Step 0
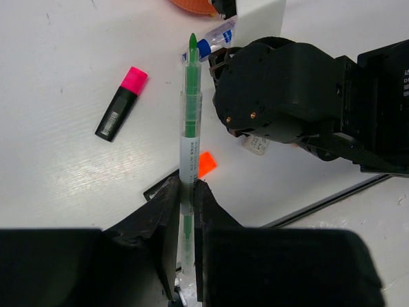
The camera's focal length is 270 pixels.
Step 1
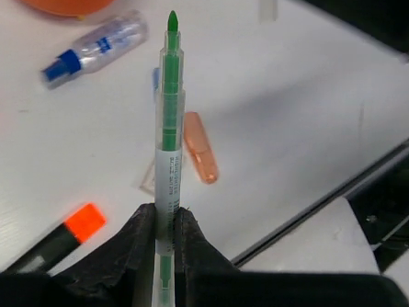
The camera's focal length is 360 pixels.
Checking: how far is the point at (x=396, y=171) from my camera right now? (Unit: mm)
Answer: 545 millimetres
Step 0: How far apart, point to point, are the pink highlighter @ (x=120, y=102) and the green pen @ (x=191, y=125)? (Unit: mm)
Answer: 259 millimetres
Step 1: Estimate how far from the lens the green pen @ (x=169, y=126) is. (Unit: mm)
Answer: 121 millimetres
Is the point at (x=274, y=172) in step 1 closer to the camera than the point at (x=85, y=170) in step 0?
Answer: No
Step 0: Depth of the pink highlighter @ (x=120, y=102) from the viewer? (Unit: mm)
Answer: 352 millimetres
